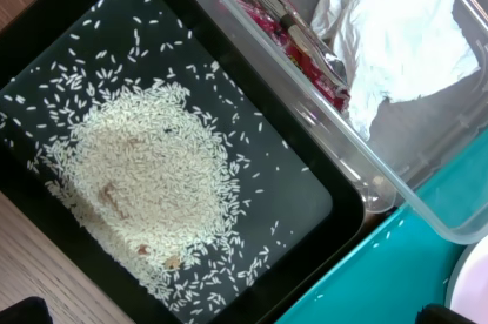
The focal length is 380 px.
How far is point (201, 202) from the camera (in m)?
0.312
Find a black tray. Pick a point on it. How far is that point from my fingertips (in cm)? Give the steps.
Where the fingertips would meet: pixel (231, 319), depth ≈ 9.5 cm
Black tray: pixel (18, 46), depth ≈ 27.1 cm
Ahead = object depth - fingertip depth = 27.1 - 9.5 = 17.6 cm
Right of the fingertips ≈ -15.4 cm
Down from the fingertips ≈ -13.3 cm
Straight-line distance = sqrt(ahead^2 + right^2 + down^2) = sqrt(17.6^2 + (-15.4)^2 + (-13.3)^2) = 26.9 cm
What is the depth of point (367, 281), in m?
0.331
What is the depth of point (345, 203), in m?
0.313
